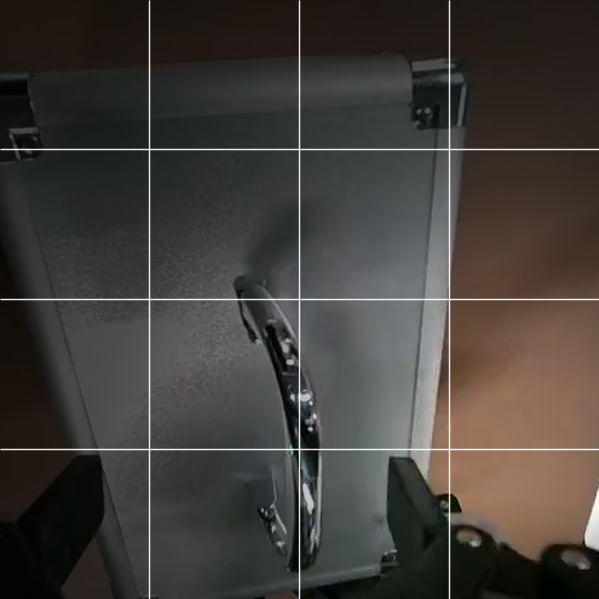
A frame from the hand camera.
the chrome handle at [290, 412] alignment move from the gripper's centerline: Right by 0.5 inches, up by 0.9 inches
